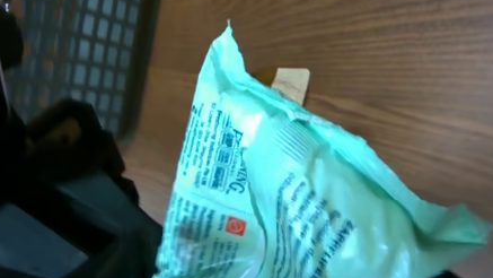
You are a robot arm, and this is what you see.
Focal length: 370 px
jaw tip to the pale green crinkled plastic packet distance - 0.9 in
